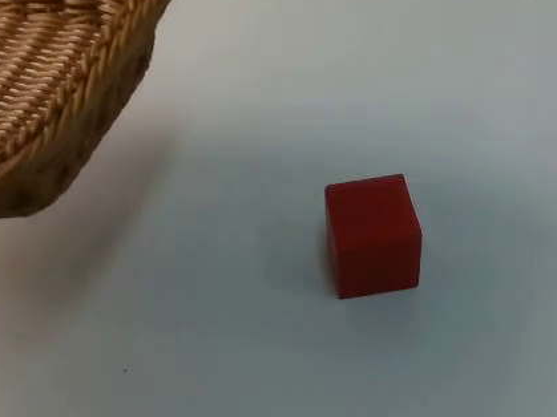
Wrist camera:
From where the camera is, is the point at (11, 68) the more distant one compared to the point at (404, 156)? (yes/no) No
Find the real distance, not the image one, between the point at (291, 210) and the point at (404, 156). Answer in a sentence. My estimate is 9.4 centimeters.
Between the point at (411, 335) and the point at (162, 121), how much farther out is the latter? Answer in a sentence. It's 15.3 centimeters deeper.
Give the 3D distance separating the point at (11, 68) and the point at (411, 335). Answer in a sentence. That's roughly 28.3 centimeters.
